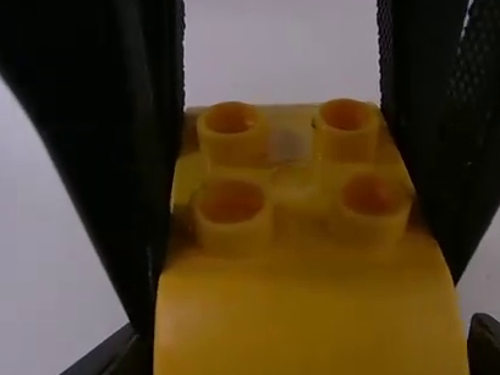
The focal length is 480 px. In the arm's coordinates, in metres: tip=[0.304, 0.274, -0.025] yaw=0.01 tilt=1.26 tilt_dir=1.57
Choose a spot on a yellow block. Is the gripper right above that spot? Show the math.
Yellow block: at (312, 335)
Going straight down, the gripper lands at: (315, 344)
Error right in the image ≈ -0.001 m
Error up in the image ≈ -0.020 m
Image right, in the arm's axes = (cos(yaw), sin(yaw)) = (cos(0.01), sin(0.01)) = (1.000, 0.010)
Image up, in the arm's axes = (-sin(yaw), cos(yaw)) = (-0.010, 1.000)
Move = error right × image right + error up × image up = -0.001 × (1.000, 0.010) + (-0.020) × (-0.010, 1.000) = (-0.001, -0.020) m
Target = tip + move = (0.304, 0.274) + (-0.001, -0.020) = (0.303, 0.254) m
Length of the move = √((-0.001)² + (-0.020)²) = 0.02002 m
Lined up (within 0.02 m)? 0.02002 ≥ 0.02, so no
